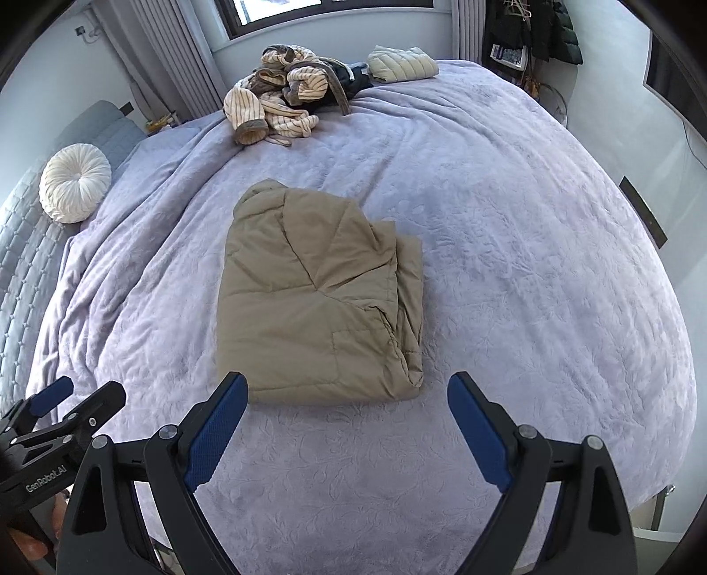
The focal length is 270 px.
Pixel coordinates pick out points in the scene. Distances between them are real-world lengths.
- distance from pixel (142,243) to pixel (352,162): 59 centimeters
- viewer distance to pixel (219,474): 34 centimeters
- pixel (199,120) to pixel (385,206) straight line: 137 centimeters
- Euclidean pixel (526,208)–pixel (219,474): 75 centimeters
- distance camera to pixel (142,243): 58 centimeters
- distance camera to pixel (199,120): 114 centimeters
